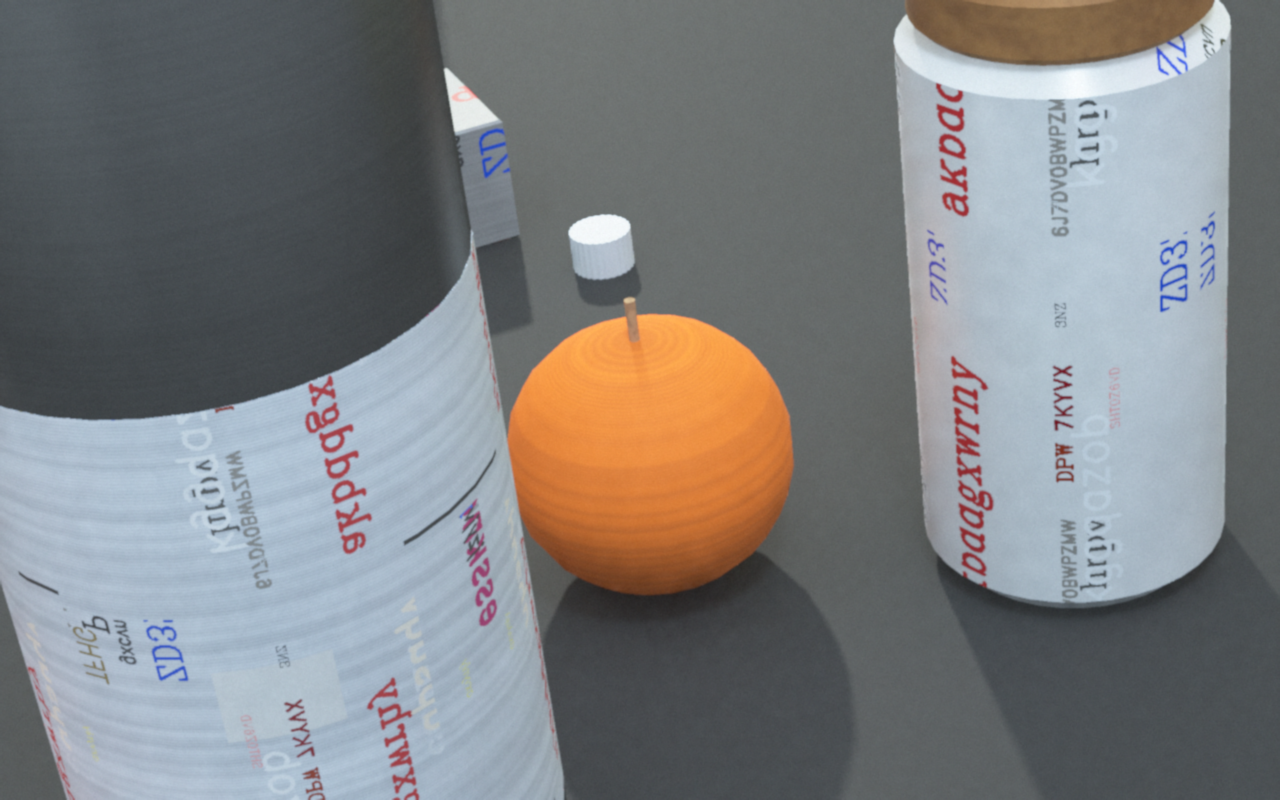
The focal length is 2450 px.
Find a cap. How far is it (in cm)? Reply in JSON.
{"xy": [601, 247], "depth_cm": 70.1}
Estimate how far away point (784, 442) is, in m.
0.55
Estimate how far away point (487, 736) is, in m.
0.41
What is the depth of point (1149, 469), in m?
0.53
